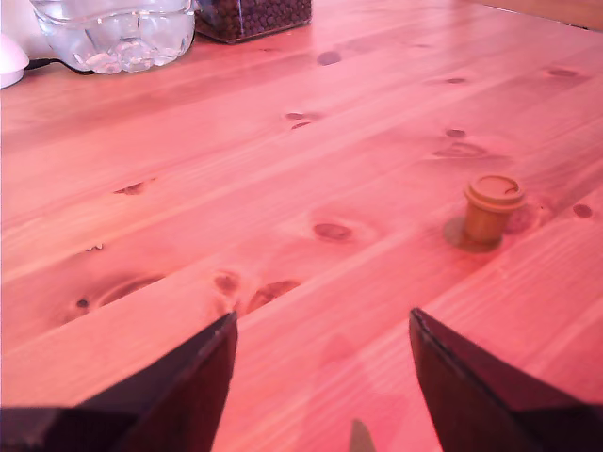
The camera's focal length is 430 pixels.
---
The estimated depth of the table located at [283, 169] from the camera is 30.1 centimetres.
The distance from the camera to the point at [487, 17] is 56.8 centimetres.
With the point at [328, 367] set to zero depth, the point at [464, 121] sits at 16.7 centimetres.
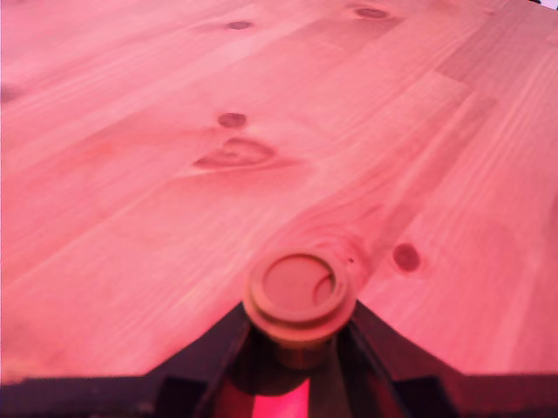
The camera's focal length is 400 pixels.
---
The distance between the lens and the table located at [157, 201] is 16.2 centimetres.
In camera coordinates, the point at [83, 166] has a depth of 17.0 centimetres.
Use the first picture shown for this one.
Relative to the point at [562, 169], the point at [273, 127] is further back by 6.0 centimetres.
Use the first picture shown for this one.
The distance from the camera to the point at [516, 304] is 20.3 centimetres.
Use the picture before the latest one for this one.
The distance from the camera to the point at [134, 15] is 42.9 centimetres.
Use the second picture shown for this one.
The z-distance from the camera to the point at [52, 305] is 12.9 centimetres.
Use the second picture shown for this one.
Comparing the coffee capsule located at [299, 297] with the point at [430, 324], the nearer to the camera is the coffee capsule located at [299, 297].
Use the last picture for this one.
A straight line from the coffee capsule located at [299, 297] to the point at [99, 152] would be 12.5 centimetres long.
